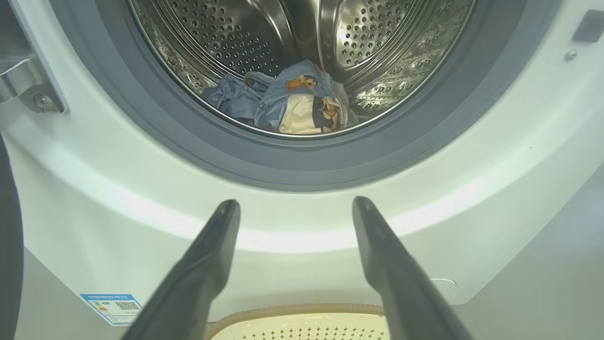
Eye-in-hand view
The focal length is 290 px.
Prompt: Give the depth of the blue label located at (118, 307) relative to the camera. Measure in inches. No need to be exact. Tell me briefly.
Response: It's about 15 inches away.

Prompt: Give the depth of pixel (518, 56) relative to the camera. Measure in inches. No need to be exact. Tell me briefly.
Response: It's about 8 inches away.

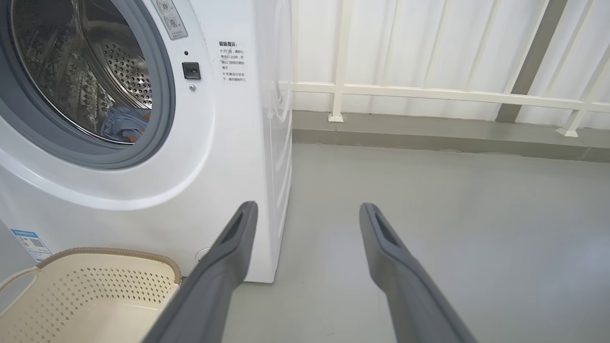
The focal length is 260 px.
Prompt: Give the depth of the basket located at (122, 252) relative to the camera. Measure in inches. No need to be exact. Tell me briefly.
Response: It's about 19 inches away.

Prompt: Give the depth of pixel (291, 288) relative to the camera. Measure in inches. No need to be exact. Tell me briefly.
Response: It's about 22 inches away.

